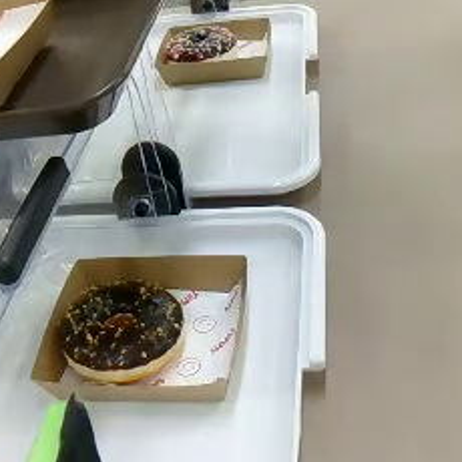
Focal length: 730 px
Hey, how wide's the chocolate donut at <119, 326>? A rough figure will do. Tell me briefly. Maybe 4 in.
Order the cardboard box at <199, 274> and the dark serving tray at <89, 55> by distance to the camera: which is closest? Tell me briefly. The dark serving tray is closer.
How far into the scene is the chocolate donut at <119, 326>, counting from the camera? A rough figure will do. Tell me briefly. About 21 in from the camera.
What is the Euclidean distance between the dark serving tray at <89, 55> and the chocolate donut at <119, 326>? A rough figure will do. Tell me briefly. Around 8 in, point to point.
